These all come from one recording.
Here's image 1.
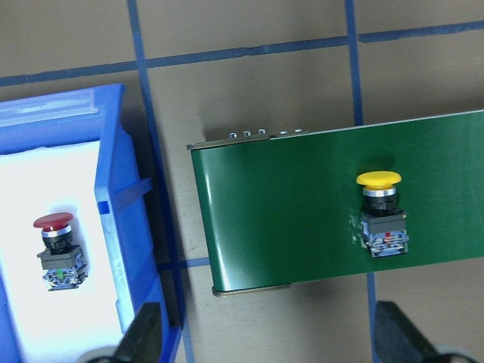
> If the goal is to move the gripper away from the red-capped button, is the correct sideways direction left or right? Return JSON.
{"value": "right"}
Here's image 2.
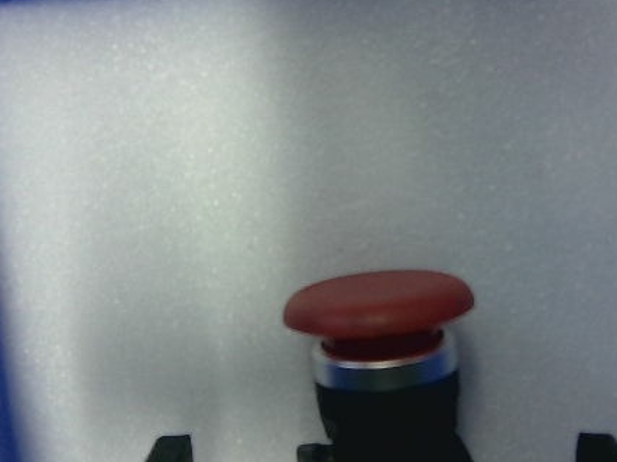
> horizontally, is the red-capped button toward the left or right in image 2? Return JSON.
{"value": "right"}
